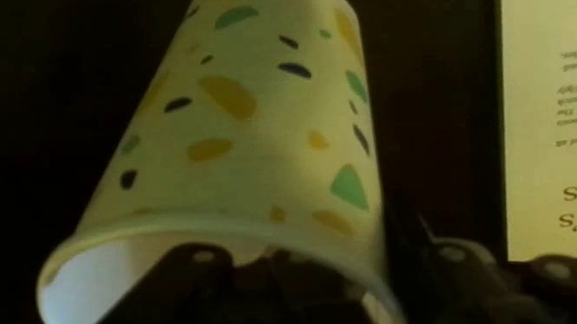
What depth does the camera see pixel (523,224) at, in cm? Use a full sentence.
The estimated depth of pixel (523,224) from the camera is 30.7 centimeters.
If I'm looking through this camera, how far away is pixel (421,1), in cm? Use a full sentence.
The camera is separated from pixel (421,1) by 25.3 centimeters.
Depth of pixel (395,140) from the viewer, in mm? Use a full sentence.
Looking through the camera, pixel (395,140) is about 302 millimeters away.
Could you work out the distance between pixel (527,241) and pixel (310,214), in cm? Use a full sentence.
The real-world distance between pixel (527,241) and pixel (310,214) is approximately 21.9 centimeters.
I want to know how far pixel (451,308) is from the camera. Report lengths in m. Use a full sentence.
From where the picture was taken, pixel (451,308) is about 0.108 meters away.
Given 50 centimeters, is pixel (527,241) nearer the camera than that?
yes
